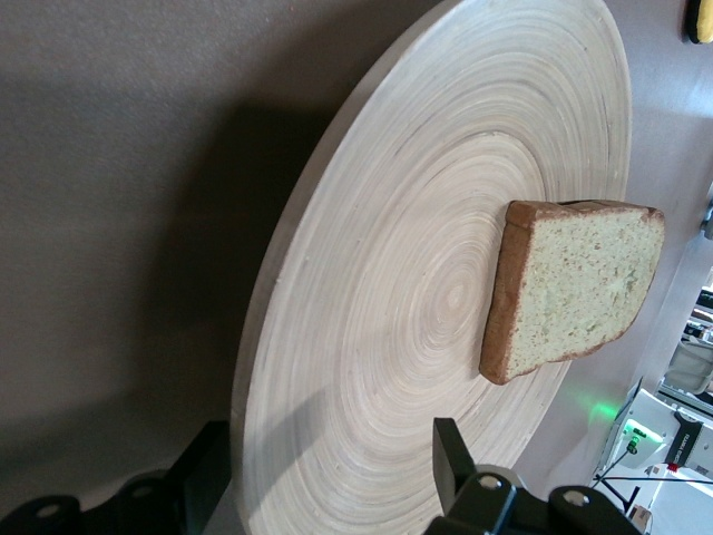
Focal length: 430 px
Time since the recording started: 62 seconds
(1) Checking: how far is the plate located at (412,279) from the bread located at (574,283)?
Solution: The distance is about 12.9 centimetres.
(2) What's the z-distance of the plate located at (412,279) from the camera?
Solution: Maybe 20.5 centimetres.
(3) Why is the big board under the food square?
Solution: It's actually round.
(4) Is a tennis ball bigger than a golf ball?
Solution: Yes, a tennis ball is bigger than a golf ball.
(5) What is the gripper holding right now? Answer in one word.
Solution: Nothing
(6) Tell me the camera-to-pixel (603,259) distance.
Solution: Approximately 27.7 centimetres.
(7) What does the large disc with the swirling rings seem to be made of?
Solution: Wood, by its look
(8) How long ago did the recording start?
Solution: The recording started 62 seconds ago.
